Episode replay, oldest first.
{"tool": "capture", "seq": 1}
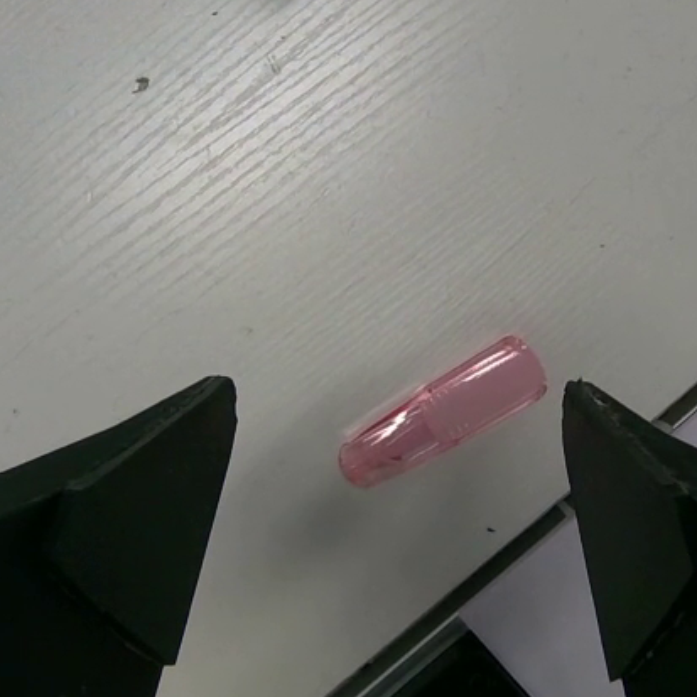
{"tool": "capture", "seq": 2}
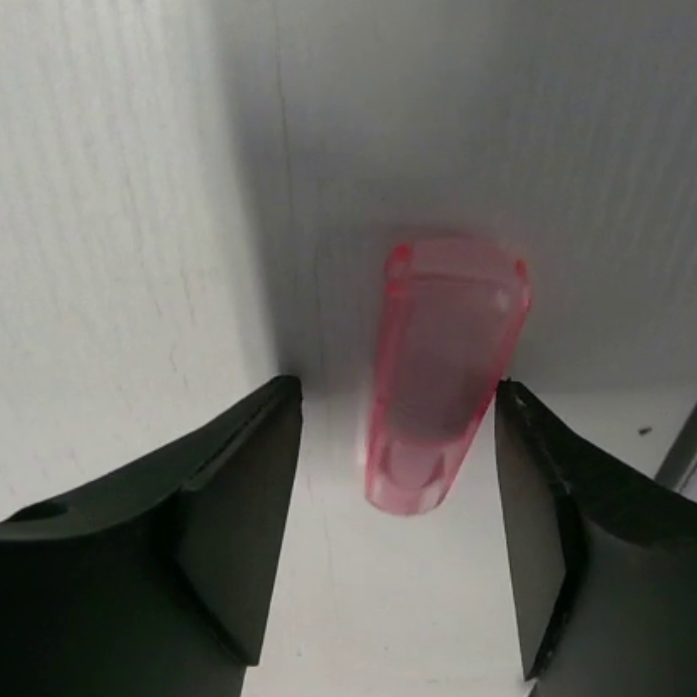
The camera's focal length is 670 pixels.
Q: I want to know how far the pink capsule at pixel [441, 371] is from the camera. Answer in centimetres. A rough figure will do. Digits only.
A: 14
